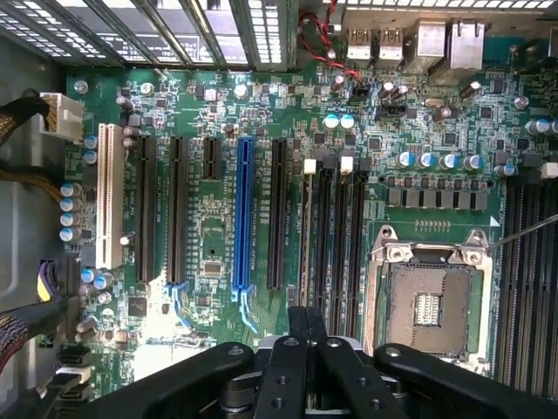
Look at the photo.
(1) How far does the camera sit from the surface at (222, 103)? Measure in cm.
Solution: Looks like 21.1cm.
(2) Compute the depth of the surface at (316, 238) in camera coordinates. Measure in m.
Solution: About 0.211m from the camera.
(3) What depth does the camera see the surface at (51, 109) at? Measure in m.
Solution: Somewhere near 0.186m.
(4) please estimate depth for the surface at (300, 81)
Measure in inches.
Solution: Depth: 8.2in.
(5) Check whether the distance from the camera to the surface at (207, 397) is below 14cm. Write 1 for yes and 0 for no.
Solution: 1
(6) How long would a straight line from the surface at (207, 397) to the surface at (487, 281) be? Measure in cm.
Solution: My estimate is 18.9cm.
